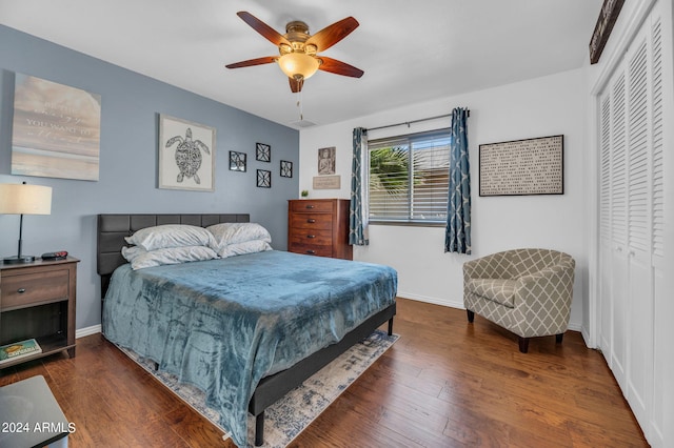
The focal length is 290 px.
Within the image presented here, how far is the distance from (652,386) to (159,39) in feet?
13.3

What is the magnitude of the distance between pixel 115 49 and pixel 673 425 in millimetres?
4435

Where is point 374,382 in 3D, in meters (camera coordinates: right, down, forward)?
(0.27, 1.13, 2.09)

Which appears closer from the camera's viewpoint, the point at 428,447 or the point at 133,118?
the point at 428,447

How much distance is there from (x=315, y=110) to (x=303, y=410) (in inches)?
145

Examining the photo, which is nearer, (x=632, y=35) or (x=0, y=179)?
(x=632, y=35)

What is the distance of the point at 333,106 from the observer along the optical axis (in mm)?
4066

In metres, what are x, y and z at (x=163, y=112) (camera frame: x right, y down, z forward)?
(-1.97, -1.27, 3.34)

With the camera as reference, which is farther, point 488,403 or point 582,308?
point 582,308

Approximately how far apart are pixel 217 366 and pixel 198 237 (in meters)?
1.84

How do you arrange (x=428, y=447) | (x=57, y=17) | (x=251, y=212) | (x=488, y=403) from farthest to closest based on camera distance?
(x=251, y=212)
(x=57, y=17)
(x=488, y=403)
(x=428, y=447)

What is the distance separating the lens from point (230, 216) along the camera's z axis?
4.00 meters

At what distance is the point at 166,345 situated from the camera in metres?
1.97

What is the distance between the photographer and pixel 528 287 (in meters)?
2.52

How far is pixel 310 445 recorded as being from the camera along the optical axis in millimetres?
1506

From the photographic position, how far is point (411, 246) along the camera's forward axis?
4.12m

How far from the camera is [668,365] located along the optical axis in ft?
4.14

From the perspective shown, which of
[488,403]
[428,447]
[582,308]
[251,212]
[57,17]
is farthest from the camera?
[251,212]

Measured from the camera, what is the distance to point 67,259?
2.45 metres

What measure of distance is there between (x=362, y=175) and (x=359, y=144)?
18.3 inches

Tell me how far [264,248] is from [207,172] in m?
1.22

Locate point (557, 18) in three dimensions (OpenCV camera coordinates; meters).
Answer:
(1.68, -1.57, 2.24)

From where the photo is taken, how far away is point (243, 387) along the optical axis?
144 cm
